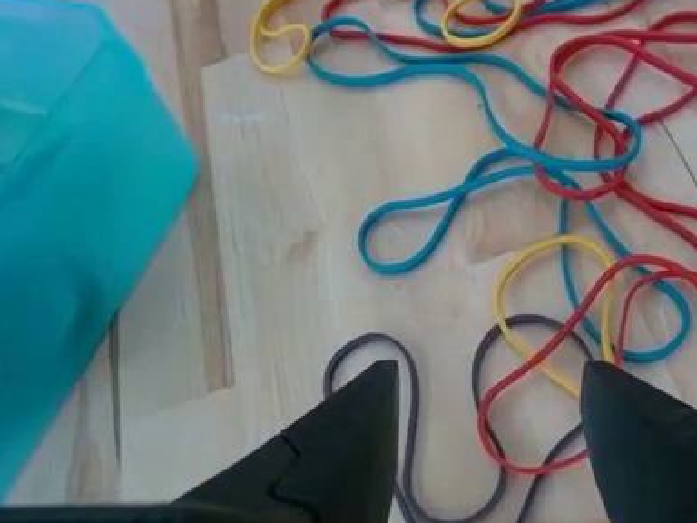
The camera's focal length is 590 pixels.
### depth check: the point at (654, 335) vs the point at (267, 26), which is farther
the point at (267, 26)

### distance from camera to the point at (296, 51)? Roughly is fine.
approximately 267 millimetres

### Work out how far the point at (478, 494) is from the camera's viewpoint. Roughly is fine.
approximately 158 millimetres

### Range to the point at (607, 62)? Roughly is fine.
approximately 208 millimetres

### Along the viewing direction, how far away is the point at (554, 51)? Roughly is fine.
approximately 219 millimetres

